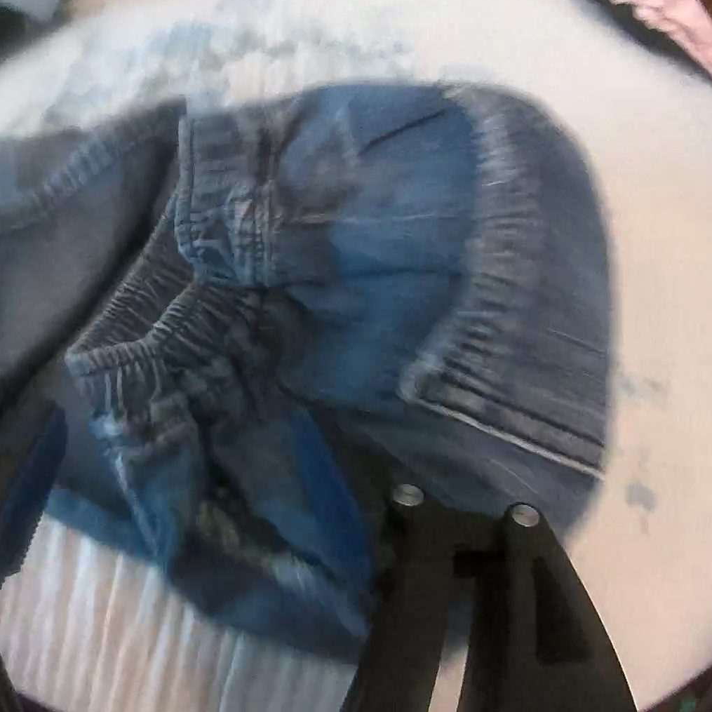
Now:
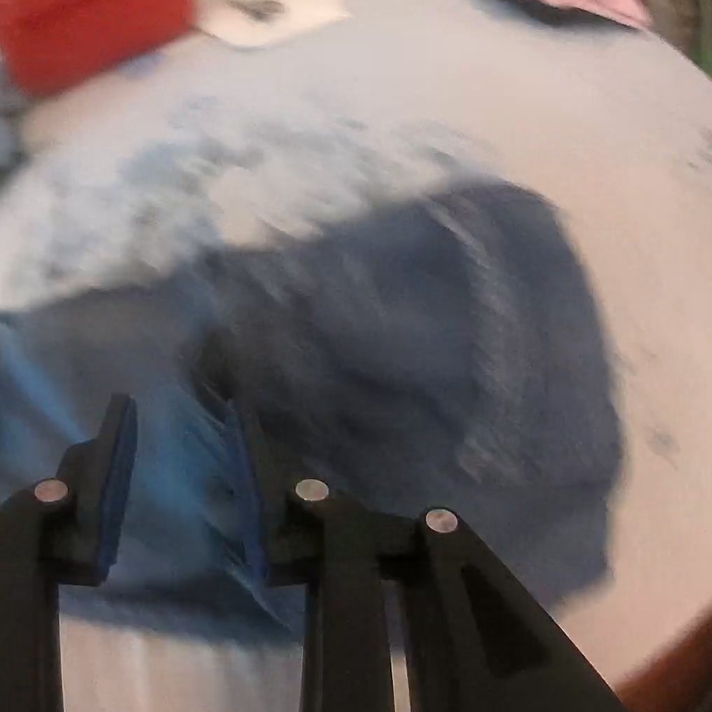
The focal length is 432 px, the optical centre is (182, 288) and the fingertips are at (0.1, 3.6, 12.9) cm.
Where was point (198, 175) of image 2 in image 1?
[222, 54]
